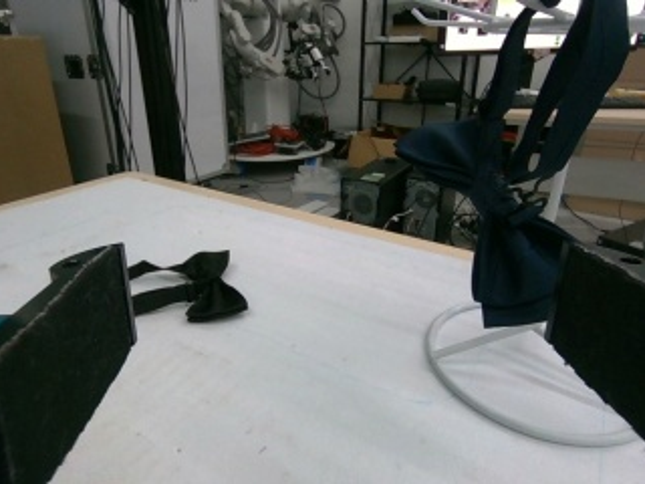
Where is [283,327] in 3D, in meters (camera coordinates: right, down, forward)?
(-0.030, 0.065, 0.332)

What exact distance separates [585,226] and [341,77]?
80.46 inches

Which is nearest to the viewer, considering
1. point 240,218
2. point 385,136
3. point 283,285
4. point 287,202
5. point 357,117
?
point 283,285

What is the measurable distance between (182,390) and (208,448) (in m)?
0.050

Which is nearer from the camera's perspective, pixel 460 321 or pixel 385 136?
pixel 460 321

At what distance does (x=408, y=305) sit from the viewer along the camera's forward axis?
36.2 cm

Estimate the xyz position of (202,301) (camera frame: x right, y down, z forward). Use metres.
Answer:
(-0.096, 0.047, 0.343)

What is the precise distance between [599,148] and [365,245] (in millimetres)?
2162

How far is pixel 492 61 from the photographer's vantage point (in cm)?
290.4

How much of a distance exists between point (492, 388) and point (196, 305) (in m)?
0.217

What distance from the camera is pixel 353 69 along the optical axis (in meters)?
3.353

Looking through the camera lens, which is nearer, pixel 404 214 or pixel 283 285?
pixel 283 285

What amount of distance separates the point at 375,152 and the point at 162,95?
1.522 meters

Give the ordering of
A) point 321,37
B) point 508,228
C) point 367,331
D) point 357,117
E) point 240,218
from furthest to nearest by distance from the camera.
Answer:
point 357,117
point 321,37
point 240,218
point 367,331
point 508,228

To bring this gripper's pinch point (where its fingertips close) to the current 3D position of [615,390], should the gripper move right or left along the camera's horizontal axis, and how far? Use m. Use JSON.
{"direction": "right", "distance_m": 0.050}

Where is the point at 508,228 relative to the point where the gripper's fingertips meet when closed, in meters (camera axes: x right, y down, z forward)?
(0.079, -0.012, 0.083)

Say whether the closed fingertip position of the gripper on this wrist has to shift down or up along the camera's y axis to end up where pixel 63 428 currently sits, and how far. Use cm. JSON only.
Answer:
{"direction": "down", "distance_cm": 2.3}

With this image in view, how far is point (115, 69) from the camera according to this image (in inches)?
53.69

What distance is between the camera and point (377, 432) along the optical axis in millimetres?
245

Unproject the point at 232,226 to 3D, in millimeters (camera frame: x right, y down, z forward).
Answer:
(-106, -18, 508)

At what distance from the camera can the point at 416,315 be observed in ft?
1.149

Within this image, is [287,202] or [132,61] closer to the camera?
[132,61]

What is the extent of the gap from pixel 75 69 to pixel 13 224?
188.6 centimetres

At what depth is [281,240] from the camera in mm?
473

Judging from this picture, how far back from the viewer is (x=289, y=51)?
118.52 inches

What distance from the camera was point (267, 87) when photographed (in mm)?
3018

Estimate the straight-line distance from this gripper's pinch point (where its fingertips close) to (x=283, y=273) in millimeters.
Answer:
299
